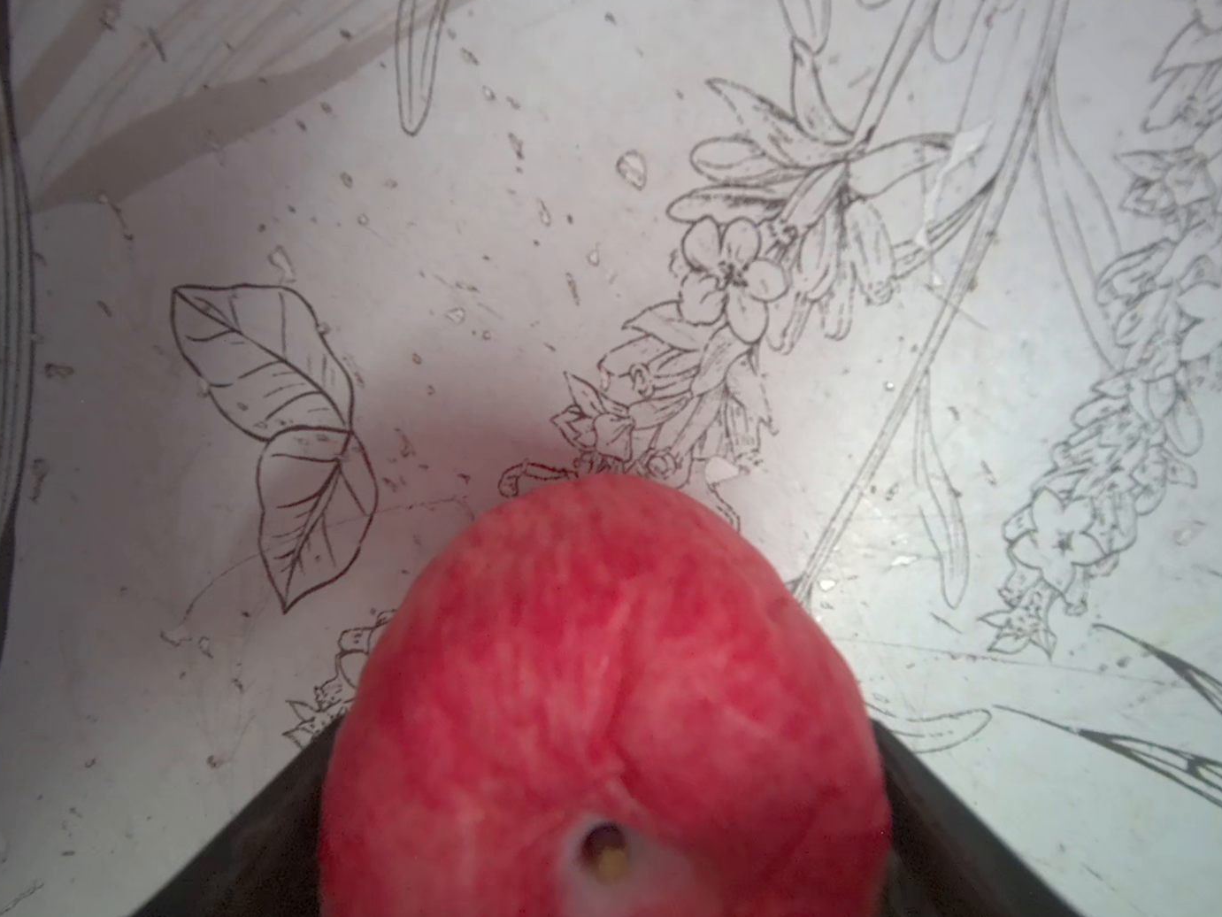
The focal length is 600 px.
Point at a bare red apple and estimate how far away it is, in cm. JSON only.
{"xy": [597, 702], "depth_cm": 6.0}
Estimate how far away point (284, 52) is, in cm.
11.1
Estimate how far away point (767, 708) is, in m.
0.06
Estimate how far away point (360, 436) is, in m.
0.12
